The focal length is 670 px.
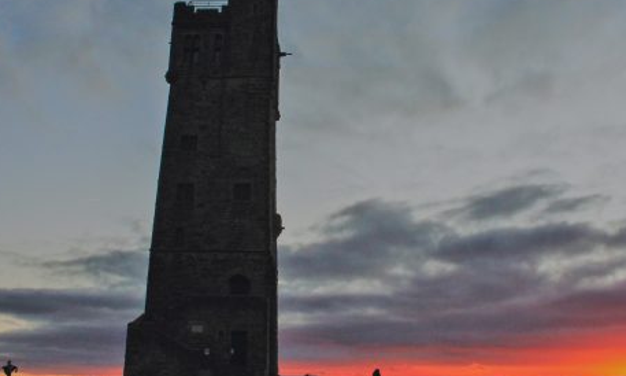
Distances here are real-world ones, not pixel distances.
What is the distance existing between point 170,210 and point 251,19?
566 inches

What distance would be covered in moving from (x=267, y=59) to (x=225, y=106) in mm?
4361

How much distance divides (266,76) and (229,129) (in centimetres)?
443

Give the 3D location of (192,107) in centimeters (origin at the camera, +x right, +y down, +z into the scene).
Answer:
(-811, -540, 4519)

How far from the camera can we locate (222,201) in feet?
142

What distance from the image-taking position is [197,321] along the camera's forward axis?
40137mm

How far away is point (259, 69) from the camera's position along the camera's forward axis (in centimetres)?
4537

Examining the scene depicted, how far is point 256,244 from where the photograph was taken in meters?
42.4

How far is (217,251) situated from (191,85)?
11645 mm

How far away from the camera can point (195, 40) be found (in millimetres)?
46451

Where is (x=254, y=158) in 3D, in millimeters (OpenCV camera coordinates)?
(-3875, -1947, 44156)

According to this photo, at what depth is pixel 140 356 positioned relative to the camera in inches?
1499

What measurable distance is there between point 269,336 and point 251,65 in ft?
59.2

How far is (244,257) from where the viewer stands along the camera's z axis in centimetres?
4217

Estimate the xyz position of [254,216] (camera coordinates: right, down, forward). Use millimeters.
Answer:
(-3767, 1784, 43026)

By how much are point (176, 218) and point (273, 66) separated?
40.4 ft

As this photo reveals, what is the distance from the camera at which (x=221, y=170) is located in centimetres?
4392

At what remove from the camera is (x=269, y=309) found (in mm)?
42768

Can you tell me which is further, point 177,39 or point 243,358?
point 177,39
